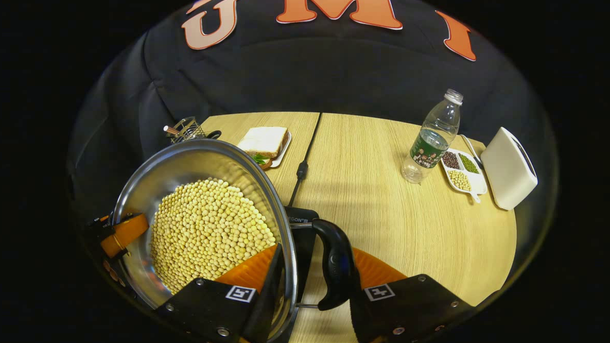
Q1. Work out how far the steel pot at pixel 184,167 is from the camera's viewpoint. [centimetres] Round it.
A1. 18 centimetres

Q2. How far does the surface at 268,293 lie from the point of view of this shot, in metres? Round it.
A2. 0.07 metres

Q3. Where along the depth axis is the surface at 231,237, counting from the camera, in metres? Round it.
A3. 0.16 metres

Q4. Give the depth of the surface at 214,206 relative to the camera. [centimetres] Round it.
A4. 18 centimetres

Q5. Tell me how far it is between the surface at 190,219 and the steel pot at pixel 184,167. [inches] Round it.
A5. 3 inches

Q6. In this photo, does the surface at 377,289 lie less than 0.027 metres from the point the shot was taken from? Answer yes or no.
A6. no

